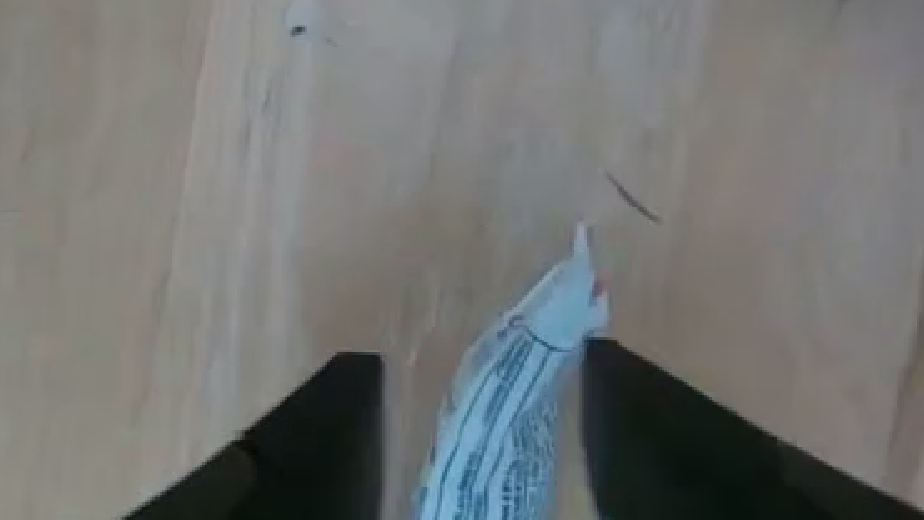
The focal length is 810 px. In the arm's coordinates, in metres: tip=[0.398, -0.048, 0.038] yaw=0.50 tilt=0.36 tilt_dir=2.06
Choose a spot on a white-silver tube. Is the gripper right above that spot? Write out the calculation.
White-silver tube: pixel (478, 481)
Going straight down, the gripper lands at: (458, 332)
Offset right in the picture ≈ 0.002 m
Offset up in the picture ≈ -0.022 m
Picture right, in the arm's axes = (cos(yaw), sin(yaw)) = (cos(0.50), sin(0.50)) = (0.878, 0.479)
Picture up, in the arm's axes = (-sin(yaw), cos(yaw)) = (-0.479, 0.878)
Move = offset right × picture right + offset up × picture up = 0.002 × (0.878, 0.479) + (-0.022) × (-0.479, 0.878) = (0.012, -0.018) m
Goal = tip + move = (0.398, -0.048) + (0.012, -0.018) = (0.410, -0.066) m
Length of the move = √(0.012² + (-0.018)²) = 0.022 m
Lined up (within 0.02 m)? 0.022 ≥ 0.02, so no
